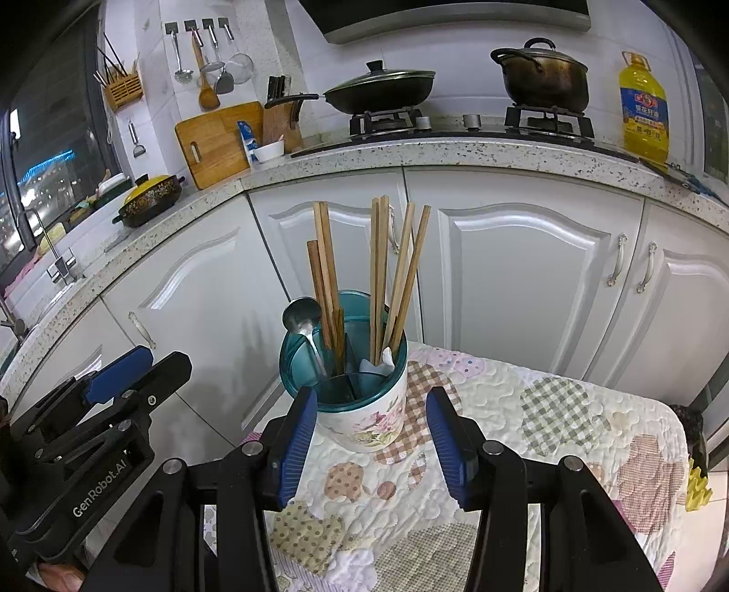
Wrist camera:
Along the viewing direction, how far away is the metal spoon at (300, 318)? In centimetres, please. About 26.9 centimetres
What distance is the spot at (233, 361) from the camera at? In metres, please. About 0.734 metres
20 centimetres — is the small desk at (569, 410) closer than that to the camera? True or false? False
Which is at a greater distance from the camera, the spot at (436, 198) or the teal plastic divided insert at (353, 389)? The spot at (436, 198)
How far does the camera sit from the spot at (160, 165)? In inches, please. About 30.1 inches
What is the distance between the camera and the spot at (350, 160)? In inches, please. About 17.7 inches
